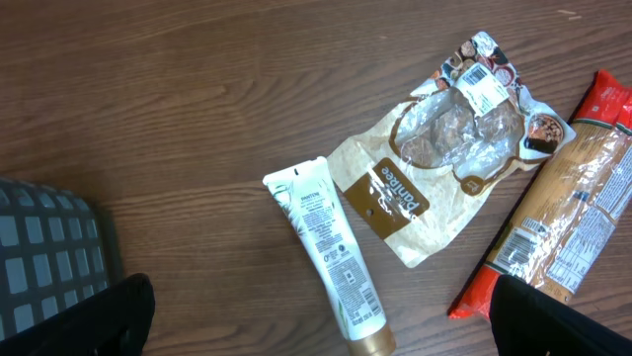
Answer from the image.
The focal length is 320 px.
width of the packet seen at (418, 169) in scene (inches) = 5
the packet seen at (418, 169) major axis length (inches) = 9
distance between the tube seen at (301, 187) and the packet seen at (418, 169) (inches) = 5
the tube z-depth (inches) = 14
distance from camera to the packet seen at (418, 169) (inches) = 13
